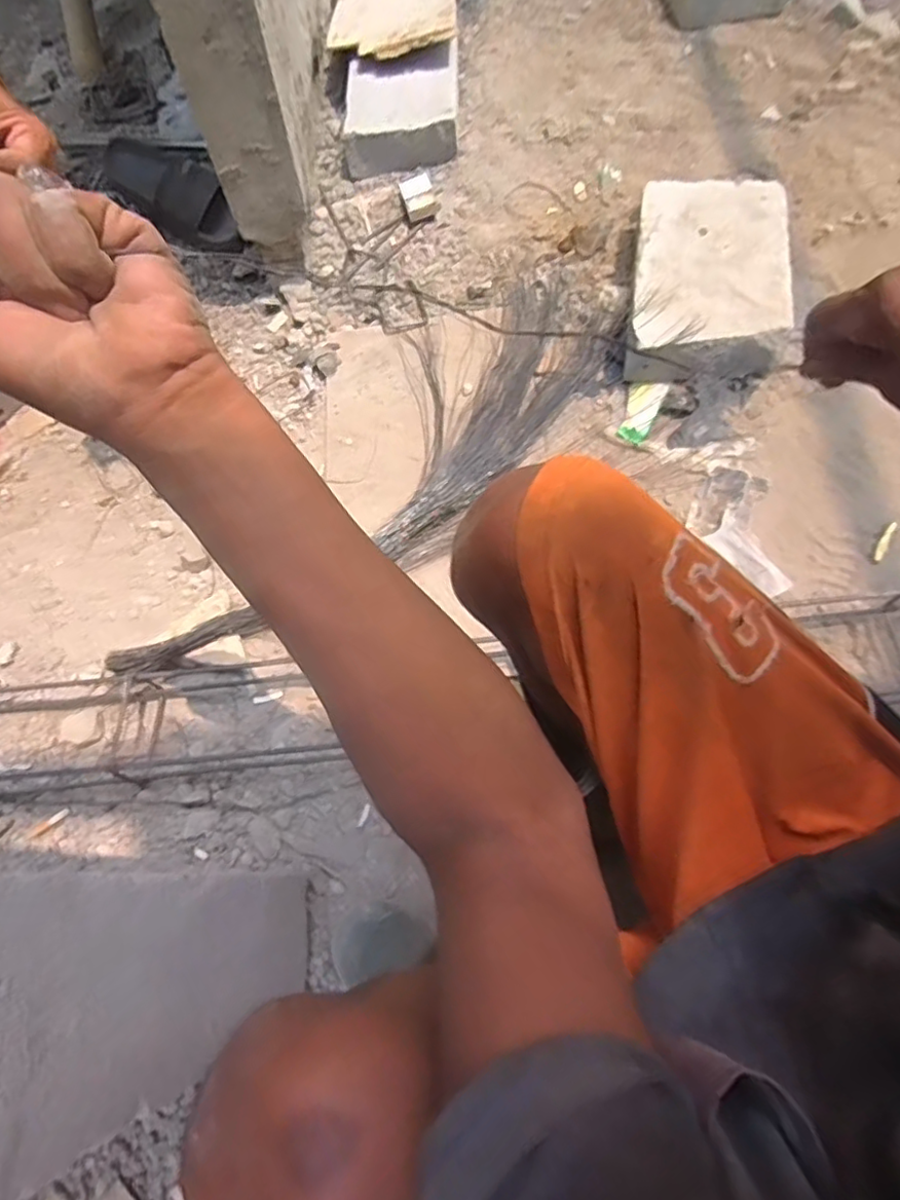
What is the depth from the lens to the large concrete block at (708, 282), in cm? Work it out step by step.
Edge pixels: (708, 180), (708, 374)
Real size across the view: about 28.3 cm
Size in the image = 374 - 180 = 194 px
Focal length: about 620 px
Depth = focal length * real size / size in the image = 620 * 28.3 / 194 = 90.4 cm
